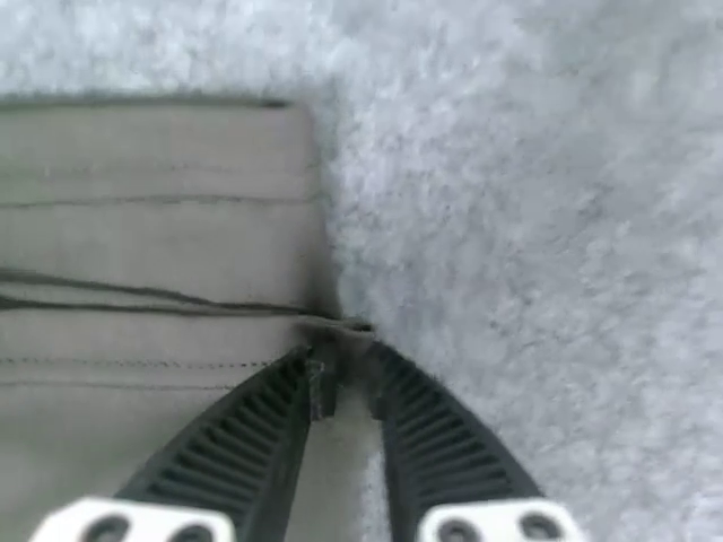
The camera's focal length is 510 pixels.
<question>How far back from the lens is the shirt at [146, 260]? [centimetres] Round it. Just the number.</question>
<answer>11</answer>
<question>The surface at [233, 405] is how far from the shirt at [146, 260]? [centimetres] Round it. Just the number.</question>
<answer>4</answer>
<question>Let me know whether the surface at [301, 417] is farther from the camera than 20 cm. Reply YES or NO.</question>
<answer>NO</answer>
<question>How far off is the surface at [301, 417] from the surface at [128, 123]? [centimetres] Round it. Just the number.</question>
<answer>7</answer>
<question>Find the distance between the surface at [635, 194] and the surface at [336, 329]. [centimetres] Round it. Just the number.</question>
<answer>8</answer>
